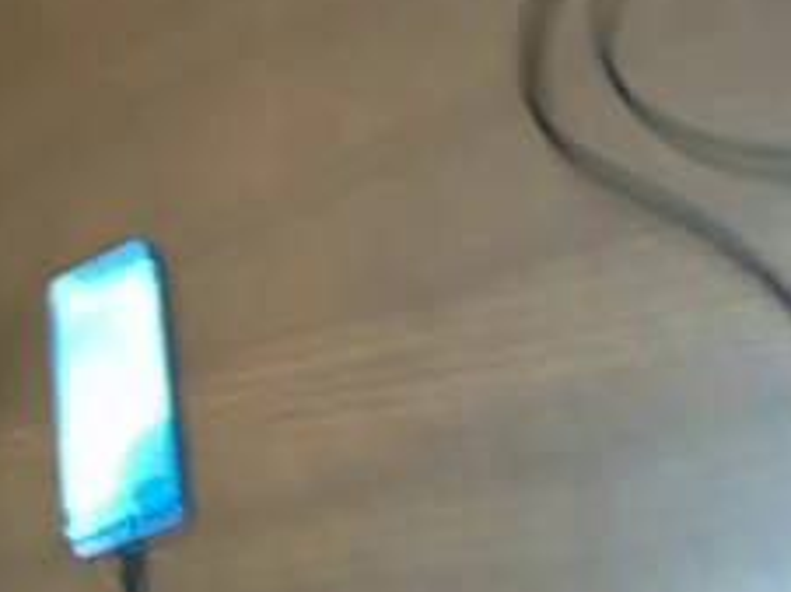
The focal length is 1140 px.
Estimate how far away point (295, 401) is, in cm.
56.7
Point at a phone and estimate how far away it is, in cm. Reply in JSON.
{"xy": [120, 457], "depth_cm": 59.9}
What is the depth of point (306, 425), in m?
0.557
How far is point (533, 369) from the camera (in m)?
0.509
